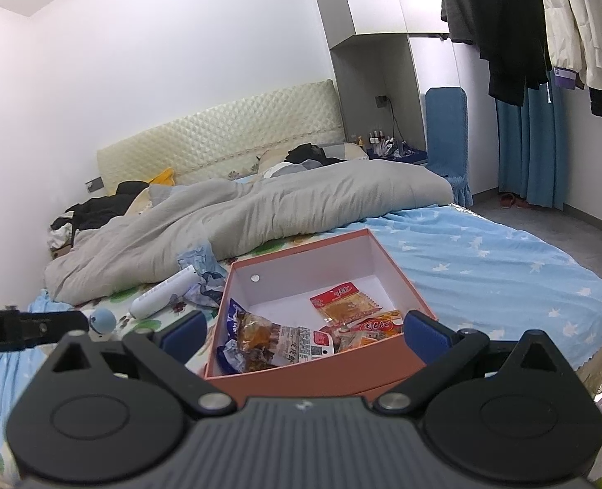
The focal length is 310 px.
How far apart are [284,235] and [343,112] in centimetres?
150.2

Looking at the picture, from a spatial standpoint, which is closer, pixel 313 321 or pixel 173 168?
pixel 313 321

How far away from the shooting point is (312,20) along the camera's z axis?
1839 mm

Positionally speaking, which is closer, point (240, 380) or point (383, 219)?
point (240, 380)

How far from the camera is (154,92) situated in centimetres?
184.5

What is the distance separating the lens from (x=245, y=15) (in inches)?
68.83

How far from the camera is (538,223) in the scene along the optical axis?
1665mm

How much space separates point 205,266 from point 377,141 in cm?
177.8

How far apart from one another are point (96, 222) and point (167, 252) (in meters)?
0.928

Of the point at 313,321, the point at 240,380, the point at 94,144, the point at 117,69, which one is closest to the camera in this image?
the point at 240,380

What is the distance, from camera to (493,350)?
0.249 ft

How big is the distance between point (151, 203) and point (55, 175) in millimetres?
1446

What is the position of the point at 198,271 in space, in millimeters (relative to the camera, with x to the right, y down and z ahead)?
(-283, 74, 813)

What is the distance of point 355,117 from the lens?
2110mm

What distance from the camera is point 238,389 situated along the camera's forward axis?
354mm

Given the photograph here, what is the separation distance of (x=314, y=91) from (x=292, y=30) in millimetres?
522

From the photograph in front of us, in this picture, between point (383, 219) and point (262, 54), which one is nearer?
point (383, 219)

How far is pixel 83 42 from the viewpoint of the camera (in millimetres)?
1535

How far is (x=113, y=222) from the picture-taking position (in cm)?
124.7

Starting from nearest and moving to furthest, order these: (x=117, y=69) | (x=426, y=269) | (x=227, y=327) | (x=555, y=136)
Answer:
(x=227, y=327) → (x=426, y=269) → (x=555, y=136) → (x=117, y=69)

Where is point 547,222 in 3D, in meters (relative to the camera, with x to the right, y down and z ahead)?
(1.717, -0.145, 1.635)

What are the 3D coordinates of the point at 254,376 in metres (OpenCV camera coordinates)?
(-0.056, 0.159, 0.346)

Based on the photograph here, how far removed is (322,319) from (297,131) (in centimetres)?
173.6
